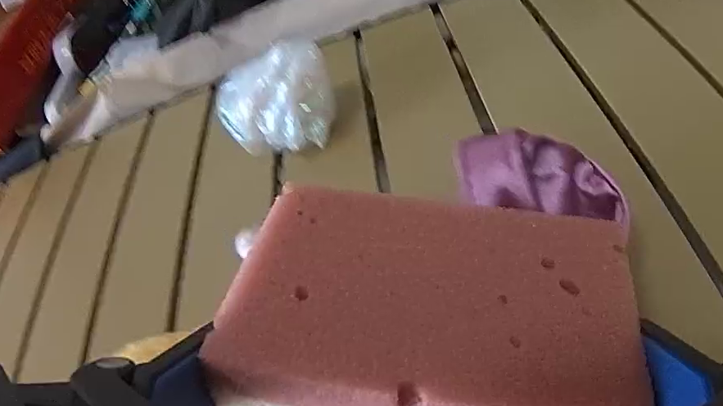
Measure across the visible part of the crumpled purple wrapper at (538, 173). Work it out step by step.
Physical size ~ 5.7 cm
Edges: (454, 160), (618, 186)
Size in the image = sqrt((618 - 454)**2 + (186 - 160)**2) = 166 px
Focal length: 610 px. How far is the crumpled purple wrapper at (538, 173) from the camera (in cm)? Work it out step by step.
Distance = focal length * physical size / size in the image = 610 * 5.7 / 166 = 20.9 cm
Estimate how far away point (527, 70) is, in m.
0.344
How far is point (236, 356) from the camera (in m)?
0.117
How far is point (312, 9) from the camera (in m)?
0.458
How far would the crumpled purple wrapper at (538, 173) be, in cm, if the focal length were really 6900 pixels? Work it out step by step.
Distance = focal length * physical size / size in the image = 6900 * 5.7 / 166 = 236.9 cm
